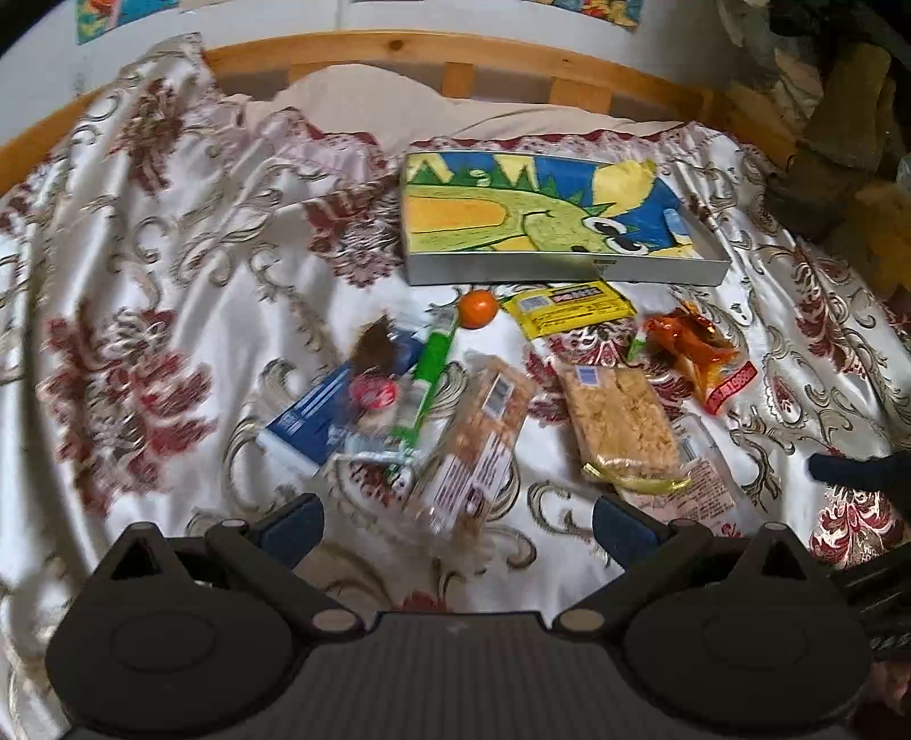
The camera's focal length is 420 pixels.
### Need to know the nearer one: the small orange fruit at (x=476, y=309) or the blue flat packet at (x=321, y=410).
The blue flat packet

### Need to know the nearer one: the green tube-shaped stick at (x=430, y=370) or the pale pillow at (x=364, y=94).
The green tube-shaped stick

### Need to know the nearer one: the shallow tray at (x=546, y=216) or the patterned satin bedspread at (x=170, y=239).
The patterned satin bedspread

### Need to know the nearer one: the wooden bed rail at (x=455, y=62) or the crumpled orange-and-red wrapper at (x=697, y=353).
The crumpled orange-and-red wrapper

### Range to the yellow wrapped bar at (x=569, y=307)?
33.8cm

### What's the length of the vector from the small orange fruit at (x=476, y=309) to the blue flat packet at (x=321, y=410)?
14.5cm

